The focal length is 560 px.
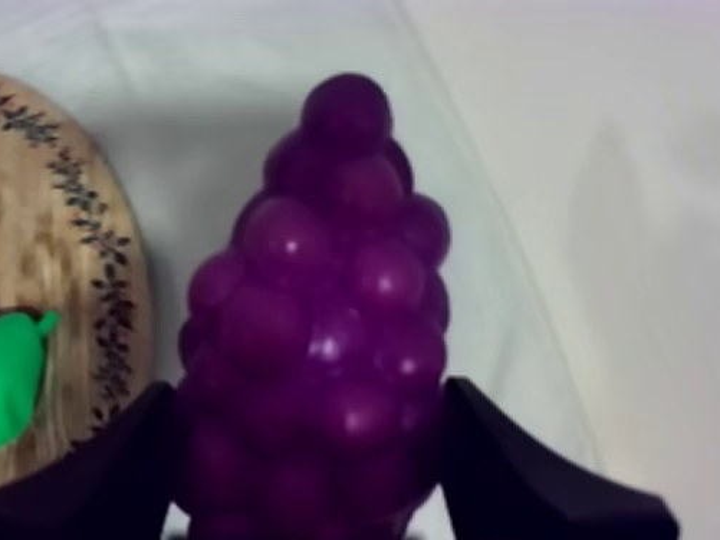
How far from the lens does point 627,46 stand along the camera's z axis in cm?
27.7

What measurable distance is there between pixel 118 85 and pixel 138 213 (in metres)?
0.079

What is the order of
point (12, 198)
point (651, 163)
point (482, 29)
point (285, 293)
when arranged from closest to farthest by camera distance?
point (285, 293) < point (12, 198) < point (651, 163) < point (482, 29)

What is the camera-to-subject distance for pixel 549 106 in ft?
1.114

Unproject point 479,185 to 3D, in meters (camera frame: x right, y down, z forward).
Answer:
(0.084, -0.059, 0.387)

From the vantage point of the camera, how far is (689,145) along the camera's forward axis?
276mm

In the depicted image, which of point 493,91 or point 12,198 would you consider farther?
point 493,91

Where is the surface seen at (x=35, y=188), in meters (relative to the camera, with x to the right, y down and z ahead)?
(-0.181, -0.046, 0.272)

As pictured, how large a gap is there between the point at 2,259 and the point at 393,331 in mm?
263

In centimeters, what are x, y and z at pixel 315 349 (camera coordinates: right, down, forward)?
(-0.8, 1.5, 10.3)

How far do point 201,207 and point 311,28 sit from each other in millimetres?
141

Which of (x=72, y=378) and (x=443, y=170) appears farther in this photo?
(x=443, y=170)

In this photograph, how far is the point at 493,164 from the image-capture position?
15.29 inches

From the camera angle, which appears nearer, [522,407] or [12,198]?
[12,198]

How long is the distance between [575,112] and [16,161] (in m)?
0.337

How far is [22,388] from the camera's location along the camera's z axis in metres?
0.235

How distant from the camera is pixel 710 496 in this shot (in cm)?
36.0

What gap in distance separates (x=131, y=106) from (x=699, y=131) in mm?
328

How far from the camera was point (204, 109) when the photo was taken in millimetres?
316

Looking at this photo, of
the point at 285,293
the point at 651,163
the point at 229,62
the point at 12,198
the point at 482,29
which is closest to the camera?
the point at 285,293

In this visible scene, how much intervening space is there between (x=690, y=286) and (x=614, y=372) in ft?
0.355

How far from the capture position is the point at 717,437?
0.336 meters

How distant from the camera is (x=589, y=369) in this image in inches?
16.14
